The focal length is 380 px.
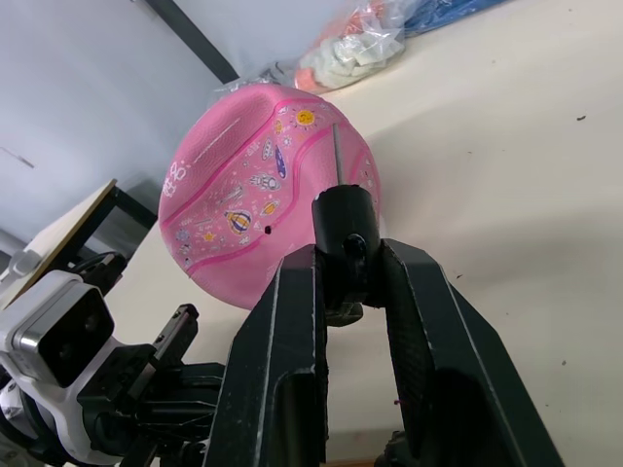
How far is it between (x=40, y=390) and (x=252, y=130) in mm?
202

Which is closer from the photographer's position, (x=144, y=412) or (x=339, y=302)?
(x=339, y=302)

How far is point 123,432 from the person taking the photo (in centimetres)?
19.6

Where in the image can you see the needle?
[338, 157]

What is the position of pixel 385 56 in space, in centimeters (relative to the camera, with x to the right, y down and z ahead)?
(10.7, -24.9, 54.5)

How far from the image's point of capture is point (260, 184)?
29.9cm

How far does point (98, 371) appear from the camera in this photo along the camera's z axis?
0.205 metres

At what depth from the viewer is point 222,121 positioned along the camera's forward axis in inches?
10.95

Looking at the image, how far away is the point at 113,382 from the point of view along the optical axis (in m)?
0.196

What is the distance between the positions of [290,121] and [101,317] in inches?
6.37

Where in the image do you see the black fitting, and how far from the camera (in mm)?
[346, 229], 96 mm

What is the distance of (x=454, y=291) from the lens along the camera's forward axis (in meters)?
0.072

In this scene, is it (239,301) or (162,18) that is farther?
(162,18)

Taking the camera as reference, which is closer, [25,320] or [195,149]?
[25,320]

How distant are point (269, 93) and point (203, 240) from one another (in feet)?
0.393

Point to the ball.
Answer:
(263, 194)

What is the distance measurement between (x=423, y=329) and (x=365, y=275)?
28 mm

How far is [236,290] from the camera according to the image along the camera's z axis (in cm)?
27.2

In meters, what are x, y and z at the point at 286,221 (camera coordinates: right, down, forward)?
(-0.018, -0.007, 0.282)

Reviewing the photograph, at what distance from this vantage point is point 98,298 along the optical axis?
0.666 feet
